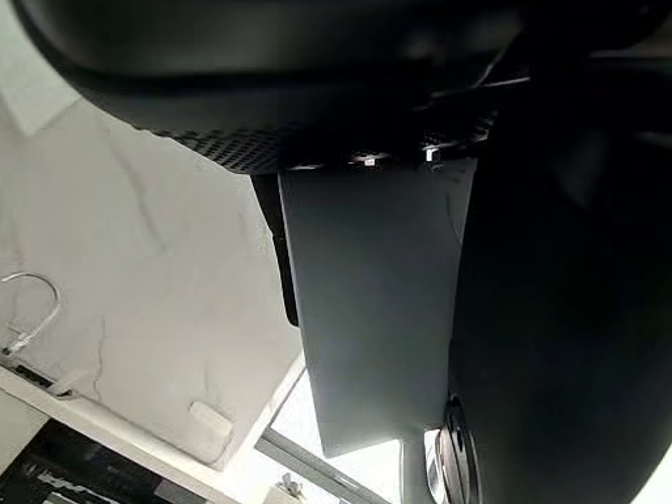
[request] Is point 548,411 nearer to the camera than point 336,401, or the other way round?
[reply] Point 548,411.
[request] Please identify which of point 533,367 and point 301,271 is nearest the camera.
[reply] Point 533,367.
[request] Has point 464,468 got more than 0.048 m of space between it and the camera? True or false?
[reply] True.
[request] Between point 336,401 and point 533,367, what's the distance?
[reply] About 0.044 m.
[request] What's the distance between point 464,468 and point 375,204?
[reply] About 0.057 m.
